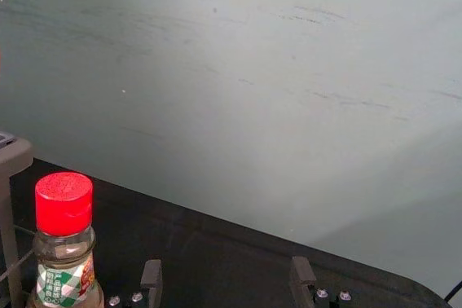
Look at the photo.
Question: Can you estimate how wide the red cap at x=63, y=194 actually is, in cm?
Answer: 2.8 cm

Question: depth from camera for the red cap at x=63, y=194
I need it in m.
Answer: 0.167 m

